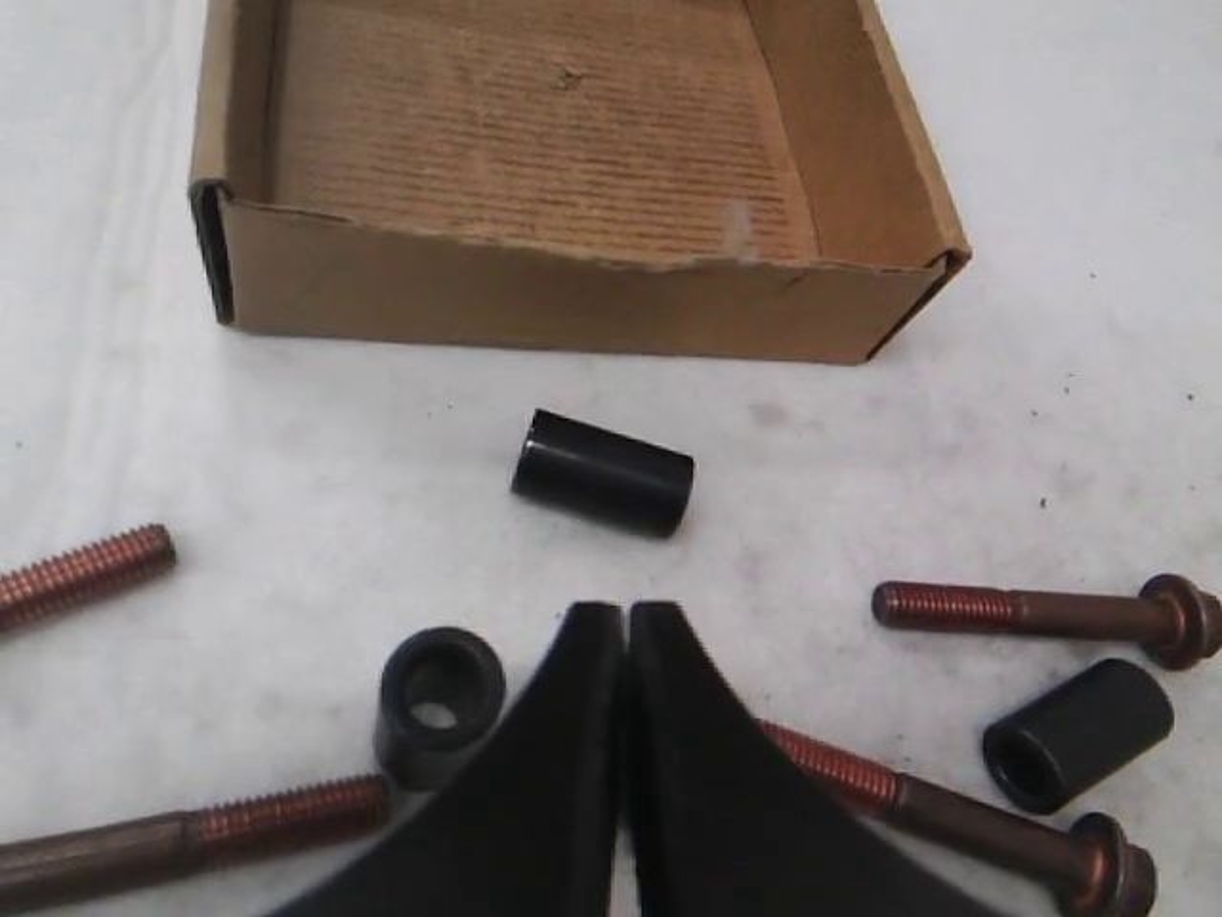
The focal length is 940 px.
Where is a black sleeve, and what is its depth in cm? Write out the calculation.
Position in the image: (602, 474)
Opposite edges: (522, 450), (688, 502)
Size in the image = √((688 - 522)² + (502 - 450)²) = 174 px
True size ≈ 3.4 cm
Depth = focal length · true size / size in the image = 940 · 3.4 / 174 = 18.4 cm
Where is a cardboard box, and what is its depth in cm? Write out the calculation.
Position in the image: (575, 316)
Opposite edges: (189, 182), (946, 182)
Size in the image = 946 - 189 = 757 px
True size ≈ 15.4 cm
Depth = focal length · true size / size in the image = 940 · 15.4 / 757 = 19.1 cm
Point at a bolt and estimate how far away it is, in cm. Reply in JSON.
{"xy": [957, 812], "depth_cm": 16.6}
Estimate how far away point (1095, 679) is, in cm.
18.4
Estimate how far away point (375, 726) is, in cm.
15.9
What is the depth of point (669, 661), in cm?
9.8
